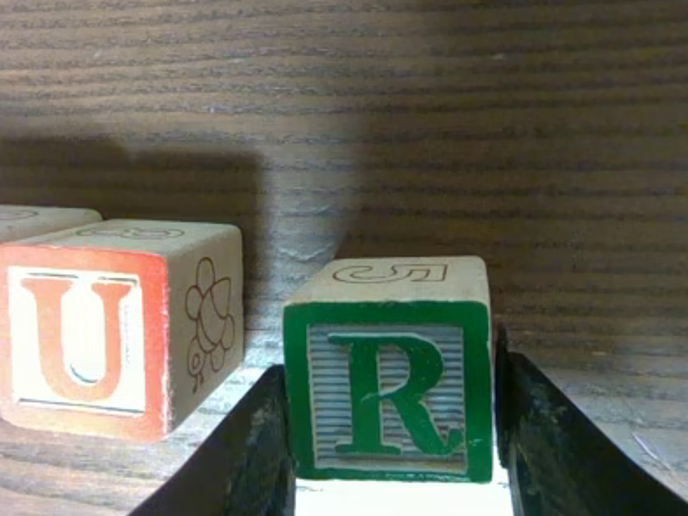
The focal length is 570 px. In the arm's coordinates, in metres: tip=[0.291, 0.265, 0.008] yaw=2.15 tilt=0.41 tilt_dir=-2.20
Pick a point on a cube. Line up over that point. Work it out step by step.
Cube: at (387, 319)
Going straight down, the gripper lands at: (383, 414)
Gap right in the image: about 0.002 m
Gap up in the image: about 0.019 m
Image right, in the arm's axes = (cos(yaw), sin(yaw)) = (cos(2.15), sin(2.15)) = (-0.547, 0.837)
Image up, in the arm's axes = (-sin(yaw), cos(yaw)) = (-0.837, -0.547)
Move = gap right * image right + gap up * image up = 0.002 * (-0.547, 0.837) + 0.019 * (-0.837, -0.547) = (-0.017, -0.009) m
New position = tip + move = (0.291, 0.265) + (-0.017, -0.009) = (0.274, 0.256) m
Length of the move = sqrt((-0.017)^2 + (-0.009)^2) = 0.019 m
Lined up before moving (within 0.02 m)? 0.019 < 0.02, so yes
